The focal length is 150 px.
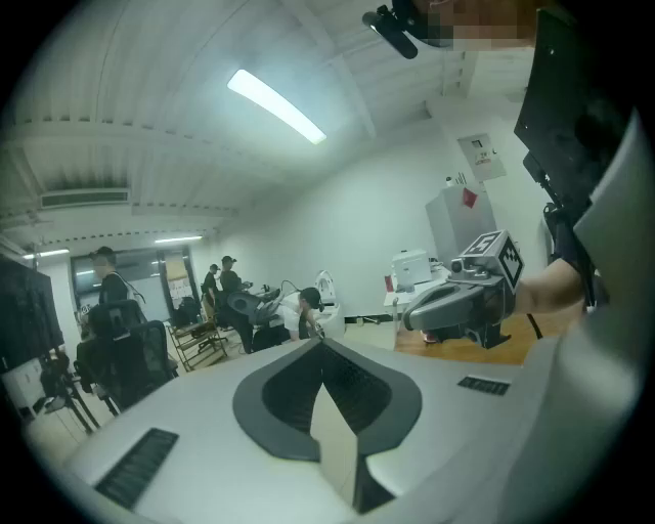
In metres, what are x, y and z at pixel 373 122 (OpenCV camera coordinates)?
(0.735, -1.950, 1.766)

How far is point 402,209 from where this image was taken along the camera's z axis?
75.02 inches

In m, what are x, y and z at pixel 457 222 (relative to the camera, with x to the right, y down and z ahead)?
(1.252, -0.309, 1.140)

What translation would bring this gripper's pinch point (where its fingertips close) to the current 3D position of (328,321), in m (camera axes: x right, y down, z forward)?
(0.064, 0.820, 1.830)

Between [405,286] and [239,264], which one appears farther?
[239,264]

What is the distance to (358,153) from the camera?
2.125m

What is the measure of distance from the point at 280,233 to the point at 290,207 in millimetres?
572

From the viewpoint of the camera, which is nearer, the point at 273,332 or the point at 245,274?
the point at 273,332

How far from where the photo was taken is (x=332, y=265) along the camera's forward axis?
2.531m

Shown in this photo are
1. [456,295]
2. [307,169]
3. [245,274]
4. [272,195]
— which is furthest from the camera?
[245,274]

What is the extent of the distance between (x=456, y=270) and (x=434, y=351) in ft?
1.581

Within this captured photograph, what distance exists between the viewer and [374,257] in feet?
7.121

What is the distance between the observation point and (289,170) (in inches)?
103.34

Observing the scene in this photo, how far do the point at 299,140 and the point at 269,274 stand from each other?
8.772 ft

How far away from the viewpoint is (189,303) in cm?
224.7

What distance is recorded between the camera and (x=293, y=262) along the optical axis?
116.37 inches

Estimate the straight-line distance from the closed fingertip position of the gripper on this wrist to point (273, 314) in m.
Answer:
1.722

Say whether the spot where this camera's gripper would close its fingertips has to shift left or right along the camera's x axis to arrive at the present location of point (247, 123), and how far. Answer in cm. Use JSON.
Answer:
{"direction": "left", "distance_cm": 89.1}

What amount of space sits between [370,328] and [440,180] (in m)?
2.293

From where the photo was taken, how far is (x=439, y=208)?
52.12 inches

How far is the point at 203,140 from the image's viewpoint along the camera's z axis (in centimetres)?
132.4

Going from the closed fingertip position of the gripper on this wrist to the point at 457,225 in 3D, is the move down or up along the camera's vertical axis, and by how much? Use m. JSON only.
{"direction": "up", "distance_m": 0.334}

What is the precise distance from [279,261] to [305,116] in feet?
8.383

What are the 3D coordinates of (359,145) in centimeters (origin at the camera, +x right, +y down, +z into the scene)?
(58.9, -174.7, 210.2)

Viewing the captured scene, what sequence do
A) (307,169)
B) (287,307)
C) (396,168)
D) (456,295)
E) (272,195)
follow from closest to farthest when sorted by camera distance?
1. (456,295)
2. (287,307)
3. (396,168)
4. (307,169)
5. (272,195)

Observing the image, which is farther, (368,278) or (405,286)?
(368,278)

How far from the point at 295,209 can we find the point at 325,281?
4.880 ft
